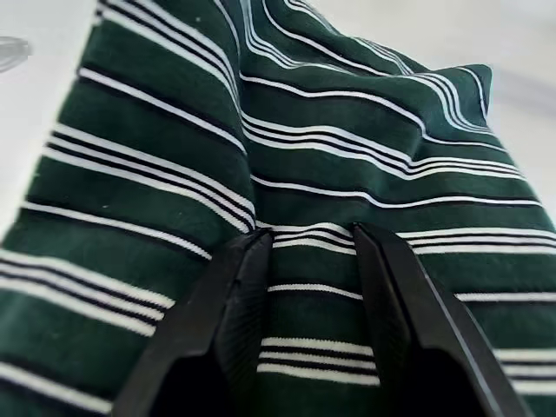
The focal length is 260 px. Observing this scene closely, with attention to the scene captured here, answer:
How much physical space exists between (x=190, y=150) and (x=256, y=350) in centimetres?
6.7

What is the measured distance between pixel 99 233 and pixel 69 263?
0.40 inches

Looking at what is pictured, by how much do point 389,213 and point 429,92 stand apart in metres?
0.067

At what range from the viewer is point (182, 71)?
0.087 m

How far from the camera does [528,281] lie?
82 mm

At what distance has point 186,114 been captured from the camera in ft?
0.289

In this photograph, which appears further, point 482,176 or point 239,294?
point 482,176

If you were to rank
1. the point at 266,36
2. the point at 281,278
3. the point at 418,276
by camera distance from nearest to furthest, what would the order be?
the point at 418,276 → the point at 281,278 → the point at 266,36

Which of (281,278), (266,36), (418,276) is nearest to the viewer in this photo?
(418,276)

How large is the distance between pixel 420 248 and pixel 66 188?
0.115 m

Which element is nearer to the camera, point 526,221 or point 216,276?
point 216,276

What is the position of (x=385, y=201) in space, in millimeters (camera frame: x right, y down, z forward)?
(40, -9, 109)

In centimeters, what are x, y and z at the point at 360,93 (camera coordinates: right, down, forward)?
(3.2, -5.8, 11.7)

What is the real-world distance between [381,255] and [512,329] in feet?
0.150

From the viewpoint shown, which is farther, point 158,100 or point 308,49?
point 308,49

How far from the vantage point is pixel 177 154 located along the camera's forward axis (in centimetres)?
8.7

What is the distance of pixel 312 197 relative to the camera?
4.16 inches

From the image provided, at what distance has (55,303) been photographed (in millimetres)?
67

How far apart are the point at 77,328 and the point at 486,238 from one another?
0.421ft

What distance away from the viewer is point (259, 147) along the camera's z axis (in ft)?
0.381

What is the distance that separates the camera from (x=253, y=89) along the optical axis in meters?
0.127

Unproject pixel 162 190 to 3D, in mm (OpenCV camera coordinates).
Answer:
(-40, -10, 84)

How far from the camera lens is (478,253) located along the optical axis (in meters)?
0.091
